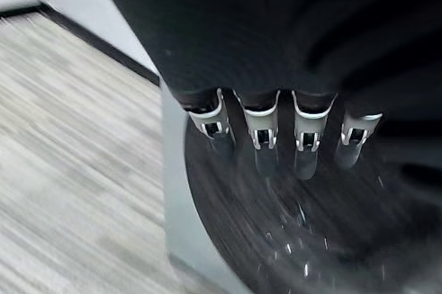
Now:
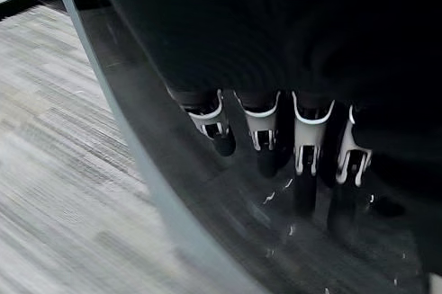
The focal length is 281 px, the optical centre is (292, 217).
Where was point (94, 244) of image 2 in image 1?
[96, 246]
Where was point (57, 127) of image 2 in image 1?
[55, 137]
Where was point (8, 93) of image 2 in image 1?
[4, 98]
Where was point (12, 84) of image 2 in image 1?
[8, 90]
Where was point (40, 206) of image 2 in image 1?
[43, 209]
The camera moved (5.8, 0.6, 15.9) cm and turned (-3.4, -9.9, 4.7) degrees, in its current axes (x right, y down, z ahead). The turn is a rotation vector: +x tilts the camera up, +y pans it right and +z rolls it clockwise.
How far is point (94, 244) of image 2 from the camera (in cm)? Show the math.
Same point in image 1: (96, 246)
Lens distortion: small
With the camera's turn undone = (96, 246) rotated by (3.4, 9.9, -4.7) degrees = (164, 240)
Shift in x = 164 - 94 = 70 px
Pixels from centre = 164 - 292 = -128 px
Depth = (focal length × move right - pixels from centre × move ahead) / shift = (281 × 5.8 - (-128) × 15.9) / 70 = (1629.8 - (-2035.2)) / 70 = 3665 / 70 = 52.4 cm
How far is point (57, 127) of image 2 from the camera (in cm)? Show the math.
Same point in image 1: (55, 137)
Lens distortion: small
With the camera's turn undone = (55, 137) rotated by (3.4, 9.9, -4.7) degrees = (120, 145)
Shift in x = 120 - 57 = 63 px
Pixels from centre = 120 - 292 = -172 px
Depth = (focal length × move right - pixels from centre × move ahead) / shift = (281 × 5.8 - (-172) × 15.9) / 63 = (1629.8 - (-2734.8)) / 63 = 4364.6 / 63 = 69.3 cm
